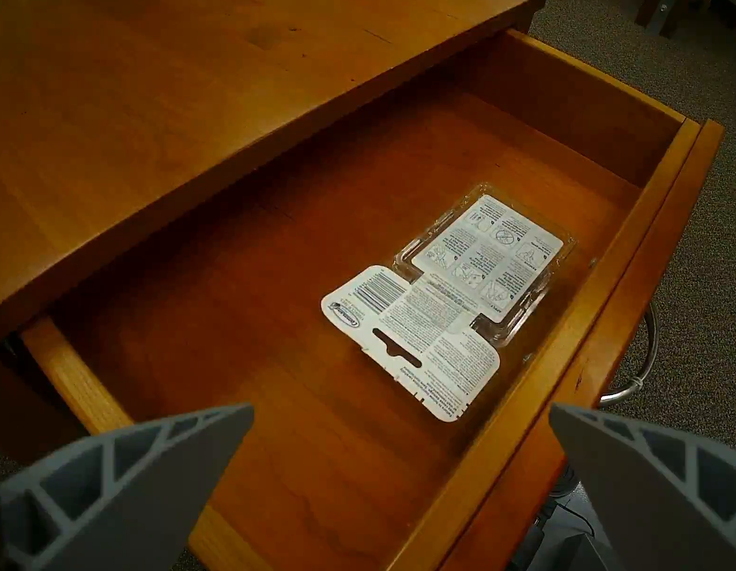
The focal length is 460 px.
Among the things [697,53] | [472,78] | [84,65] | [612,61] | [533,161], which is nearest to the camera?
[84,65]

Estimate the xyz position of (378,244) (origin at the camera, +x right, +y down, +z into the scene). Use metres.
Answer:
(0.008, -0.030, 0.335)

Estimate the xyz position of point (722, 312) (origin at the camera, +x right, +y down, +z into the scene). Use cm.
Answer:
(83.1, 6.3, 96.3)

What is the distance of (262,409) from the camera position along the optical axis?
0.848 feet

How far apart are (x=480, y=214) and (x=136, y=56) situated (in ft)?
0.830

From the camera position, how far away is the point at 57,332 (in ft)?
0.634

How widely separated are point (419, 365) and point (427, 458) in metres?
0.053

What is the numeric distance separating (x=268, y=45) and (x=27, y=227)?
0.189 m

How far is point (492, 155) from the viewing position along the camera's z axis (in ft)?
1.338

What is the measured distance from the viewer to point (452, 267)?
0.951 feet

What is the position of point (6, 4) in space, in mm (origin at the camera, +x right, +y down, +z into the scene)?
(-312, -238, 331)

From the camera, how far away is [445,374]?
24.6 centimetres

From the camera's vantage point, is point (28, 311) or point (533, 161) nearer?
point (28, 311)

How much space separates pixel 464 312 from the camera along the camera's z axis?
0.888 ft

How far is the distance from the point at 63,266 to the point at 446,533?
0.618 feet

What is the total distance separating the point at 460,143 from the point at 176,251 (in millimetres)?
261

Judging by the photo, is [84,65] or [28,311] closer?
[28,311]

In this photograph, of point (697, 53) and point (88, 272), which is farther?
point (697, 53)

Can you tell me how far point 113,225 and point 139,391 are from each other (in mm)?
106

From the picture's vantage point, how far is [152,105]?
24.9 centimetres

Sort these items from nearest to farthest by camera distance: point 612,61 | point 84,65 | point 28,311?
point 28,311
point 84,65
point 612,61

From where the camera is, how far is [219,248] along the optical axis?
1.055 ft

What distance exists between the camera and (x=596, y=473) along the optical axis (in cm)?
8.8
